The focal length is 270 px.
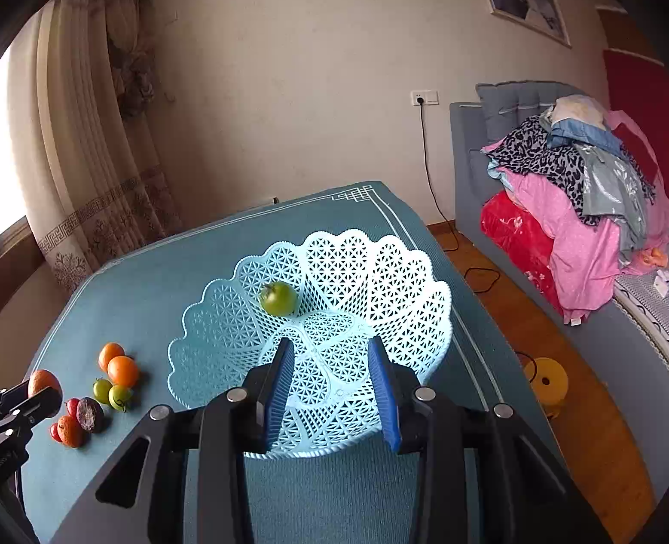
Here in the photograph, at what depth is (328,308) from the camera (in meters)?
0.257

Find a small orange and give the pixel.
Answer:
[70,431]

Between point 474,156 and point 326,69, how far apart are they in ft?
3.132

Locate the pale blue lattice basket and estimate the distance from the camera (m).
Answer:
(377, 268), 0.239 m

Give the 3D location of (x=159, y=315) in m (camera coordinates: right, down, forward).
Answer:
(-0.246, 0.061, 0.311)

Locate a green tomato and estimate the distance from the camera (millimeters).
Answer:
[279, 297], 241 millimeters

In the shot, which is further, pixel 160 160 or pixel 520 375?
pixel 160 160

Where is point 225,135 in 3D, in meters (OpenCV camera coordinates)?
(-0.587, -0.742, 1.211)

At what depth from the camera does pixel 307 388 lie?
0.188 m

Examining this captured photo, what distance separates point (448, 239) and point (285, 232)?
147.8 centimetres

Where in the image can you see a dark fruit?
[90, 413]

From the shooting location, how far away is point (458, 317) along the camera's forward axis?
0.741ft

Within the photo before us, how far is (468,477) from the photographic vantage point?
11.5cm

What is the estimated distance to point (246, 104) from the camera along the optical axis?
1.140 meters

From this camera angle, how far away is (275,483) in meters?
0.133

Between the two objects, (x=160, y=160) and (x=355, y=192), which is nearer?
(x=355, y=192)

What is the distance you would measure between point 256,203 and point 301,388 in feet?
4.646

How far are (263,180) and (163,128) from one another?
0.690 meters

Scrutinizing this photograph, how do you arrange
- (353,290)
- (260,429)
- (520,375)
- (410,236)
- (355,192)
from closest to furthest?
(260,429) → (520,375) → (353,290) → (410,236) → (355,192)

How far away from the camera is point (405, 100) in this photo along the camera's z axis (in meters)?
1.250

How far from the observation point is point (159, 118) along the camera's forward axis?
104.9 cm
